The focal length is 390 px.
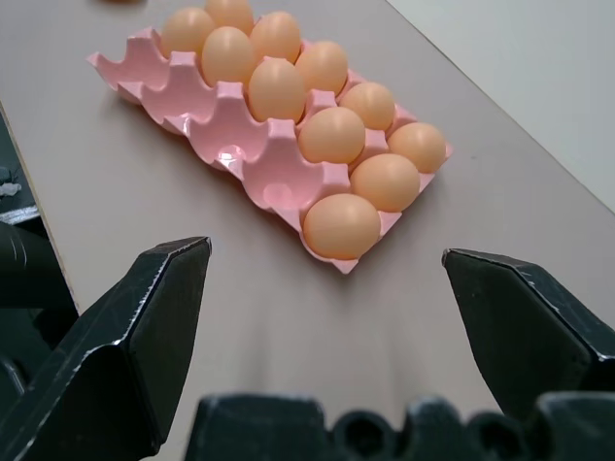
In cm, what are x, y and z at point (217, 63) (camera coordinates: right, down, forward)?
(-6.0, -11.1, 25.4)

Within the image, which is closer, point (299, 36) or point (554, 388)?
point (554, 388)

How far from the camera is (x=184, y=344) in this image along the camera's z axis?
0.079 meters

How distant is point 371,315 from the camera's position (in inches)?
8.53

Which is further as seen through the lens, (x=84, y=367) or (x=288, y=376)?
(x=288, y=376)

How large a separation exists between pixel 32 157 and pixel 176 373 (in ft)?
0.762

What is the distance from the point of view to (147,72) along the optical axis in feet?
0.881

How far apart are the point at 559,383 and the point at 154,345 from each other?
0.221 feet

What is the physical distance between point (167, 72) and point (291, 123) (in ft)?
0.326

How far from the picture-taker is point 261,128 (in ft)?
0.807

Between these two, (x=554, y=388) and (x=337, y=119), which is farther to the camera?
(x=337, y=119)

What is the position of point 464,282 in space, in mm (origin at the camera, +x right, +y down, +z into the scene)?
(38, 13, 94)

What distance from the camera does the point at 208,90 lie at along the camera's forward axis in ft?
0.836

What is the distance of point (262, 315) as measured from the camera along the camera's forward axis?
205mm

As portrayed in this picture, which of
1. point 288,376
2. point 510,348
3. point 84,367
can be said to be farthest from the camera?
point 288,376

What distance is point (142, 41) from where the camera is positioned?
0.263 m

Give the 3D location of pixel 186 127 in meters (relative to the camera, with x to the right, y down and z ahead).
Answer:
(-0.071, -0.060, 0.223)

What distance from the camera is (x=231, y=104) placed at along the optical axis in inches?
9.68

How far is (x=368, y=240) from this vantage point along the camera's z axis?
0.697 feet

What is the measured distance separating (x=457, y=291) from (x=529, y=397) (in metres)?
0.031

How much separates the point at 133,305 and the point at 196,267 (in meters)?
0.027

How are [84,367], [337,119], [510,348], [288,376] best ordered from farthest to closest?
[337,119]
[288,376]
[510,348]
[84,367]

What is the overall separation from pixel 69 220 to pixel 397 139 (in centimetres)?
21.3
